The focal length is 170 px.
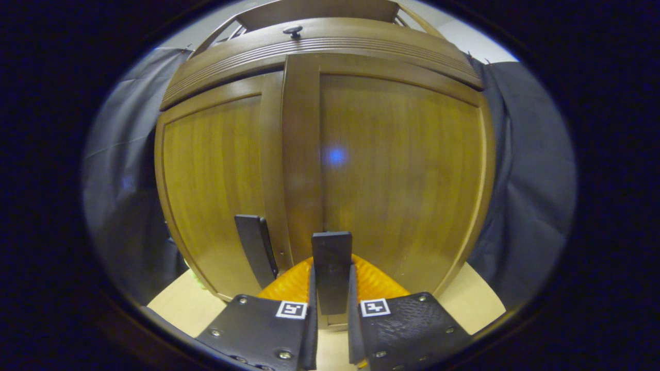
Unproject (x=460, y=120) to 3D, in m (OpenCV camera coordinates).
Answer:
(0.157, -0.095, 0.135)

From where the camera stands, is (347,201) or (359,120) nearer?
(359,120)

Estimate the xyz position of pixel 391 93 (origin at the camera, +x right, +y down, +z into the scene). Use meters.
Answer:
(0.062, -0.110, 0.133)

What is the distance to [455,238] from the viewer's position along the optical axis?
0.609 feet

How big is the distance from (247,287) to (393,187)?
0.309m

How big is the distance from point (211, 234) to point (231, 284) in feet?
0.462

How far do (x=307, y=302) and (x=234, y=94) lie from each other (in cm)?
23.0

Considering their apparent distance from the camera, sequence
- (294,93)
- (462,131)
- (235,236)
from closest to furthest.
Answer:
(294,93), (462,131), (235,236)

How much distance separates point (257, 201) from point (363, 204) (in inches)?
4.57

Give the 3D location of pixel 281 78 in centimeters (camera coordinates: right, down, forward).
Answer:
(-4.5, -11.7, 11.5)

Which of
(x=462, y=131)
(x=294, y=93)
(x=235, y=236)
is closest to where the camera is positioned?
(x=294, y=93)

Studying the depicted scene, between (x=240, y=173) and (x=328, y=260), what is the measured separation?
0.139m

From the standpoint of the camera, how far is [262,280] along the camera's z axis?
165 mm

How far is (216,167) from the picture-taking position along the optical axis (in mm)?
165

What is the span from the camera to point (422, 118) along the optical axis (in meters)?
0.139

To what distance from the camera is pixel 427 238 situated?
0.184 meters

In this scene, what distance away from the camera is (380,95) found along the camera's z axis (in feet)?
0.439

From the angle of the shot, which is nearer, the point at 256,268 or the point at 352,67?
the point at 352,67

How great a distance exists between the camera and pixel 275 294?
0.256 feet

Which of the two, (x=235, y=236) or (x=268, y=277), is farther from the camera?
(x=235, y=236)

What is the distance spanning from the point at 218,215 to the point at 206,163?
7.9 cm

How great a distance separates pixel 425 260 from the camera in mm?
200

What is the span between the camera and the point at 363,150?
0.153 meters
